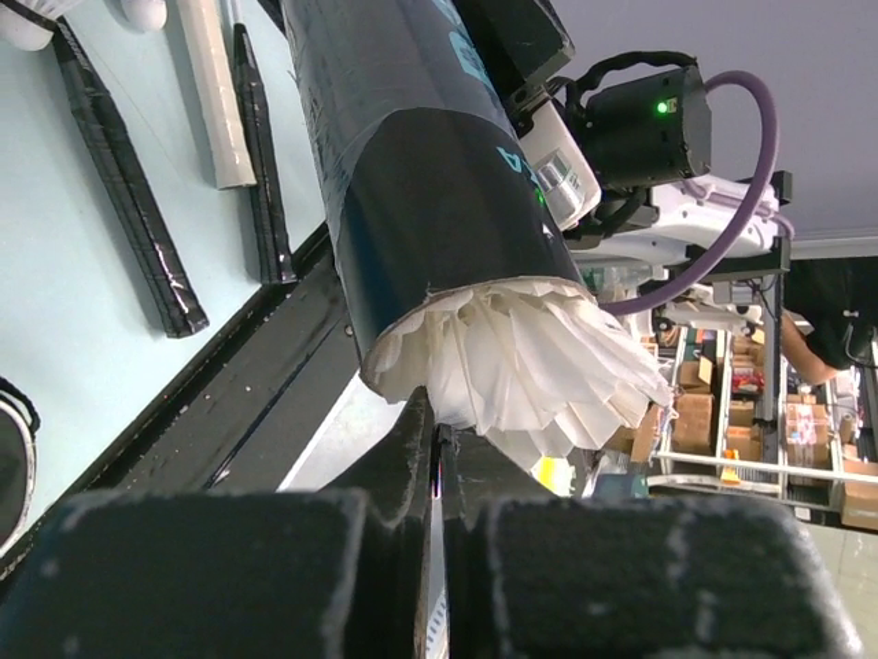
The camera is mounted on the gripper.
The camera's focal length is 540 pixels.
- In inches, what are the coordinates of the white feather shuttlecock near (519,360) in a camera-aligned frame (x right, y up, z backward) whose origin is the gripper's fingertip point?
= (0.8, 0.4, 0.7)
